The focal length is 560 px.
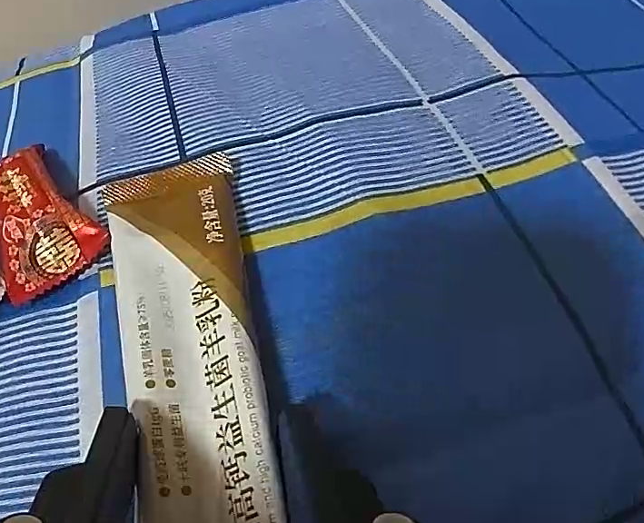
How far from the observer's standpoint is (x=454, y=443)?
12.3 cm

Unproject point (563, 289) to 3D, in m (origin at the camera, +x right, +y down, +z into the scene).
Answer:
(0.069, 0.007, 0.148)

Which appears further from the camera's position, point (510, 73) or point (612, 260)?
point (510, 73)

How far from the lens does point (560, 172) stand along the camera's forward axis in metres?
0.177

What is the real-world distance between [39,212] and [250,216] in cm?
6.9

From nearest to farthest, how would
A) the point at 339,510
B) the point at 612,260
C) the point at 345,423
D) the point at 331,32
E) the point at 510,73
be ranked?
the point at 339,510 < the point at 345,423 < the point at 612,260 < the point at 510,73 < the point at 331,32

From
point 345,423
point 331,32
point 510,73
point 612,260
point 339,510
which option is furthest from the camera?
point 331,32

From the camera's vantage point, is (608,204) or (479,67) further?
(479,67)

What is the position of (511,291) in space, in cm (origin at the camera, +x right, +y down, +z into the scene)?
(5.3, 0.8, 14.9)

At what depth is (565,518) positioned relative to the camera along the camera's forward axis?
0.108 metres

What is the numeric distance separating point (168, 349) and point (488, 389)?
79mm

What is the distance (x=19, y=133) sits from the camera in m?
0.219

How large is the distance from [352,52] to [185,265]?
0.443 feet

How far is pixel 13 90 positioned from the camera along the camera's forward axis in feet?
0.803

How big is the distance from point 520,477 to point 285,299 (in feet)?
0.255

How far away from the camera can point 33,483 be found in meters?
0.119

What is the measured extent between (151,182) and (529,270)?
0.121 metres

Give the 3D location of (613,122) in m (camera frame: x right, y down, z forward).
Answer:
(0.116, -0.053, 0.193)

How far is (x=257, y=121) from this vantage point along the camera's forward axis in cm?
20.6

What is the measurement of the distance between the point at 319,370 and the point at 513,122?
0.120 m

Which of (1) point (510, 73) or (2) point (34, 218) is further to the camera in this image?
(1) point (510, 73)

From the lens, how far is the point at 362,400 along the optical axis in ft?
0.432

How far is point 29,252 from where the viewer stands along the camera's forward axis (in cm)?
15.7
